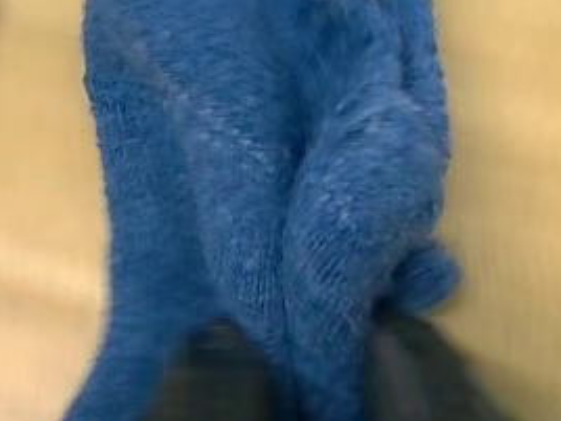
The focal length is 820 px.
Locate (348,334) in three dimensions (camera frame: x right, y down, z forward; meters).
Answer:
(0.007, 0.013, 0.088)

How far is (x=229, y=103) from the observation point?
10.3 cm

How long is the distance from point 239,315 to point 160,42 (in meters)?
0.039

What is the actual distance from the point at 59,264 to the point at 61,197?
11mm

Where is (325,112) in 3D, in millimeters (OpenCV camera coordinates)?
(6, -12, 104)

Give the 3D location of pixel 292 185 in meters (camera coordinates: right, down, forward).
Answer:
(0.001, -0.003, 0.099)

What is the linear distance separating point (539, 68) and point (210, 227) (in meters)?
0.065

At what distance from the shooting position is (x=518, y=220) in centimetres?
12.3

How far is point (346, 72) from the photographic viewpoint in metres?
0.105

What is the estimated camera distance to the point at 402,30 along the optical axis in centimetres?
11.5

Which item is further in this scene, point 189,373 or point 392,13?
point 392,13

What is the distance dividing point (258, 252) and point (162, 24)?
0.036 m

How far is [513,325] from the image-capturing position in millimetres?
117

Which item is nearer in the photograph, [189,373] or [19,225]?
[189,373]

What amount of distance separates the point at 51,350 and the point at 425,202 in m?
0.061

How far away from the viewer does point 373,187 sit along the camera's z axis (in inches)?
3.59

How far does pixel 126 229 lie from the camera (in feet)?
0.354

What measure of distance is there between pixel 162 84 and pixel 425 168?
37 mm

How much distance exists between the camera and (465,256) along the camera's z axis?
0.120 meters

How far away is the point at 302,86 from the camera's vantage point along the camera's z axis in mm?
107
